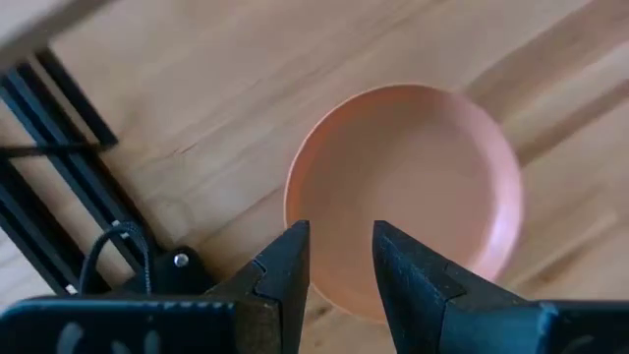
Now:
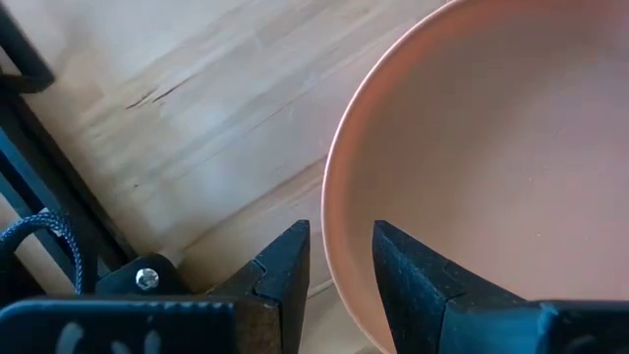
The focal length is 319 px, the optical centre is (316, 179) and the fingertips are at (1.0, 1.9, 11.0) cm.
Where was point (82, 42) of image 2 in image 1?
[136, 120]
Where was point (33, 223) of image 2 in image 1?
[112, 231]
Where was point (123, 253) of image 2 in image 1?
[159, 248]
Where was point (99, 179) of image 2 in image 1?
[145, 202]
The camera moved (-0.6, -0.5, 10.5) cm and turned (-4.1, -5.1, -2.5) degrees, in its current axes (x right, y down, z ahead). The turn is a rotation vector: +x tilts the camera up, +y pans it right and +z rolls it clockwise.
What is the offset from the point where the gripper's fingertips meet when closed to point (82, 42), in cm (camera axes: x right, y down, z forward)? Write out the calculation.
Same point in image 1: (136, 120)
Lens distortion: small
Corrected for the turn = (136, 120) rotated by (4.1, 5.1, 2.5) degrees = (172, 92)
Parallax in x = 172 - 82 = 90 px
Pixels from centre = 172 - 316 = -144 px
Depth = (focal length * move right - pixels from centre * move ahead) / parallax = (319 * (-0.6) - (-144) * 10.5) / 90 = (-191.4 - (-1512)) / 90 = 1320.6 / 90 = 14.7 cm
Right of the camera ≈ -11.0 cm
Down from the camera ≈ -6.4 cm
Offset = (right, down, depth) - fingertips = (-11.0, -6.4, 14.7) - (1.0, 1.9, 11.0) = (-12.0, -8.3, 3.7) cm
Would the fingertips close on that exact spot? no
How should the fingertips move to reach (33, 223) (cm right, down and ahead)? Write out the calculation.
Same point in image 1: (112, 231)
Lens distortion: small
Corrected for the turn = (112, 231) rotated by (4.1, 5.1, 2.5) degrees = (150, 198)
Parallax in x = 150 - 33 = 117 px
Pixels from centre = 150 - 316 = -166 px
Depth = (focal length * move right - pixels from centre * move ahead) / parallax = (319 * (-0.6) - (-166) * 10.5) / 117 = (-191.4 - (-1743)) / 117 = 1551.6 / 117 = 13.3 cm
Right of the camera ≈ -12.0 cm
Down from the camera ≈ 1.8 cm
Offset = (right, down, depth) - fingertips = (-12.0, 1.8, 13.3) - (1.0, 1.9, 11.0) = (-13.0, -0.1, 2.3) cm
Would the fingertips close on that exact spot? no
